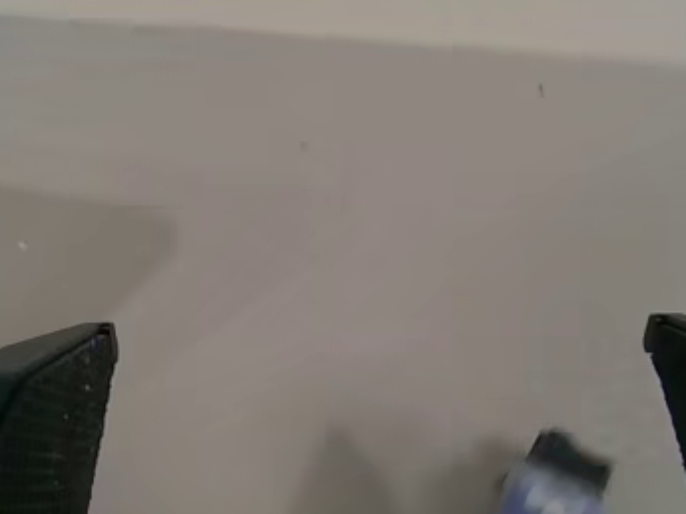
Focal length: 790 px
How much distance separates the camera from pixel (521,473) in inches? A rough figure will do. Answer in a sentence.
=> It's about 5 in away.
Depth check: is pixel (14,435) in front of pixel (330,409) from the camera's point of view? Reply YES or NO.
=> YES
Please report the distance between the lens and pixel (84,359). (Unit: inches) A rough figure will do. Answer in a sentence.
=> The camera is 4 in from pixel (84,359).
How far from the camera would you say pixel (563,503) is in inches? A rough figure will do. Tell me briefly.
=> Depth: 5 in.
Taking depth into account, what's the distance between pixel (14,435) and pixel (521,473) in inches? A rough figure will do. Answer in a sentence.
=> That's roughly 3 in.
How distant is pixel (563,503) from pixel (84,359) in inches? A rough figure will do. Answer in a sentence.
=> That's roughly 3 in.
